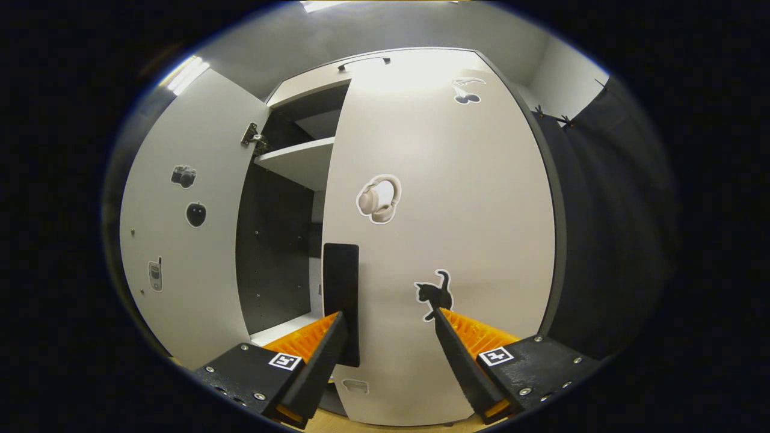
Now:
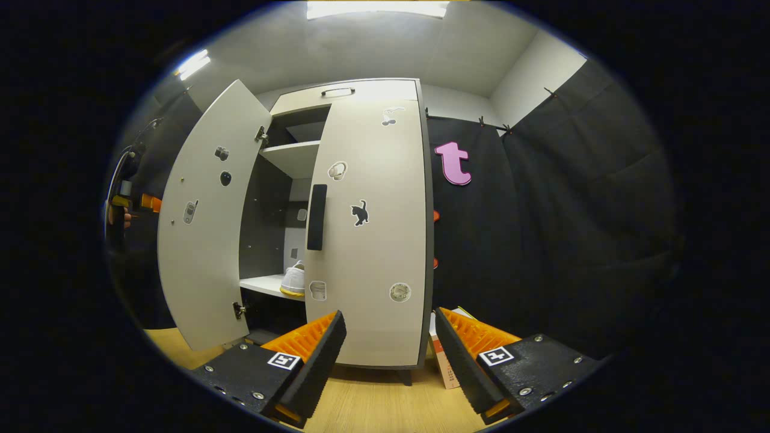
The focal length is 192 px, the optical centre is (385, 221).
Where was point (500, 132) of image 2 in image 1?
[561, 124]
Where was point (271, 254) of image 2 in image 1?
[292, 293]
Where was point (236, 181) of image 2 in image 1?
[215, 214]
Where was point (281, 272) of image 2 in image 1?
[307, 313]
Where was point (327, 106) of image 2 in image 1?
[345, 83]
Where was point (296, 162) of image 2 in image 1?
[313, 168]
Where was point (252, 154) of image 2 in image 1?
[239, 166]
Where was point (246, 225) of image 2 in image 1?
[247, 270]
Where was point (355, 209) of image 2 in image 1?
[422, 286]
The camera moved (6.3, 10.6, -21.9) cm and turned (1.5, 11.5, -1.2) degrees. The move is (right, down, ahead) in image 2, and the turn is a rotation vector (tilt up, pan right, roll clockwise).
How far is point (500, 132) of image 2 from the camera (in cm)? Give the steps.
Match in image 1: (561, 124)
Lens distortion: too large to triangulate
Estimated depth ≈ 102.9 cm
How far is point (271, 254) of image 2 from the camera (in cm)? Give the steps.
Match in image 1: (292, 293)
Lens distortion: too large to triangulate
Estimated depth ≈ 61.3 cm
